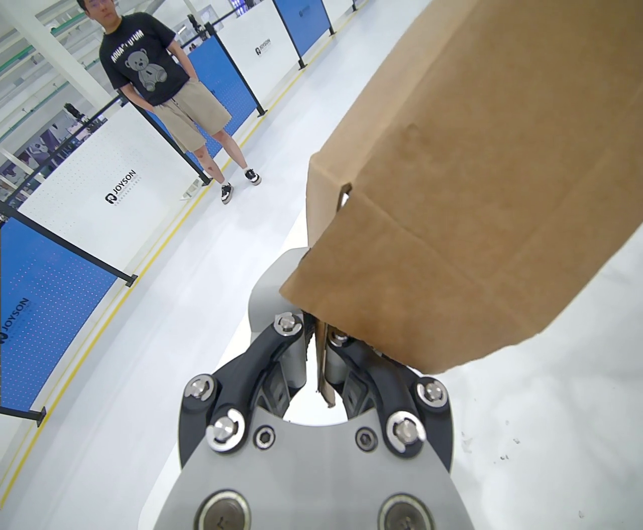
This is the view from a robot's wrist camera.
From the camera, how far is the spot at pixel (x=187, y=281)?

192 cm

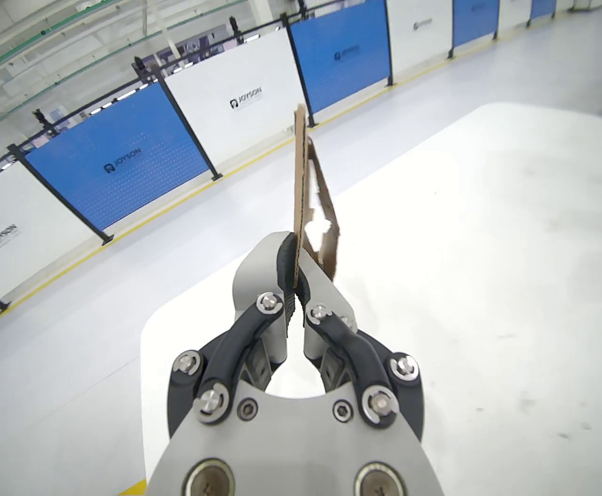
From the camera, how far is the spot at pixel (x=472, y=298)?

25 cm

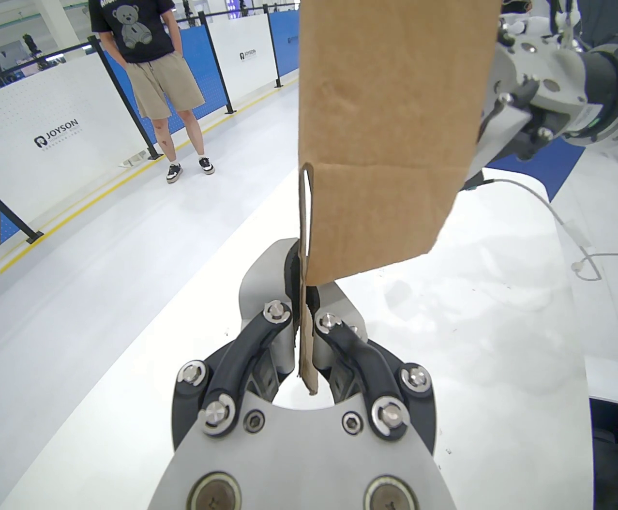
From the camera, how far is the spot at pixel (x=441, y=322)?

33 cm

